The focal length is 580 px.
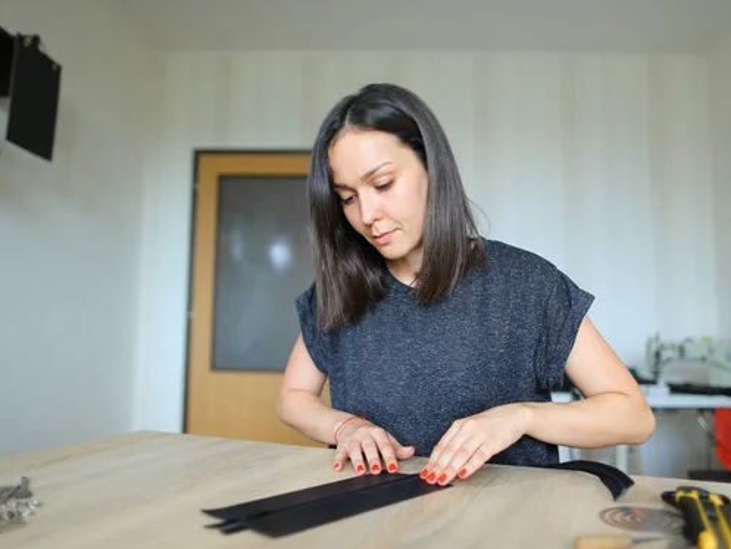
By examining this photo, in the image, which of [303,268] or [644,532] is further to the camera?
[303,268]

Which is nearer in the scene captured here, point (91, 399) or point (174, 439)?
point (174, 439)

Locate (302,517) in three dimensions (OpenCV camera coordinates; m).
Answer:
(-0.07, 0.25, 0.60)

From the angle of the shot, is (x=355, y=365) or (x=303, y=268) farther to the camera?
(x=303, y=268)

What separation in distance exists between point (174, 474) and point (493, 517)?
1.45 feet

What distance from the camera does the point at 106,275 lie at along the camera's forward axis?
322 cm

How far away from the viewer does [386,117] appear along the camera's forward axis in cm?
107

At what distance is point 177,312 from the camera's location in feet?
12.0

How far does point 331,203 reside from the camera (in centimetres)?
116

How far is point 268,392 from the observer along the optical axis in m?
3.55

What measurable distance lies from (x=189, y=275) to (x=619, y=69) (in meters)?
2.99

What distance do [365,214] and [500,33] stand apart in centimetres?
282

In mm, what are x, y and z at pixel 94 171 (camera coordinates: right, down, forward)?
(-1423, -541, 3089)

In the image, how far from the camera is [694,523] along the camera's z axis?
1.78 feet

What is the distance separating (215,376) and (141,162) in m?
1.41

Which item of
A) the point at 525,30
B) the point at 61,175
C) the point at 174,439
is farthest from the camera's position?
the point at 525,30

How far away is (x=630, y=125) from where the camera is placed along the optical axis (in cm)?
357

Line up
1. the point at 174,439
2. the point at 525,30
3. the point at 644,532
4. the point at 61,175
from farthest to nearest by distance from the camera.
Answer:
the point at 525,30
the point at 61,175
the point at 174,439
the point at 644,532

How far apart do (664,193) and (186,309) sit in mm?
3031

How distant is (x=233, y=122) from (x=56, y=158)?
1.27 m

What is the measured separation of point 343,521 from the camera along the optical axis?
59 centimetres

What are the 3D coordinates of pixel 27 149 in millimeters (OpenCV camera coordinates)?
(-1324, -489, 2304)

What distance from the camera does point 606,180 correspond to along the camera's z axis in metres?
3.55
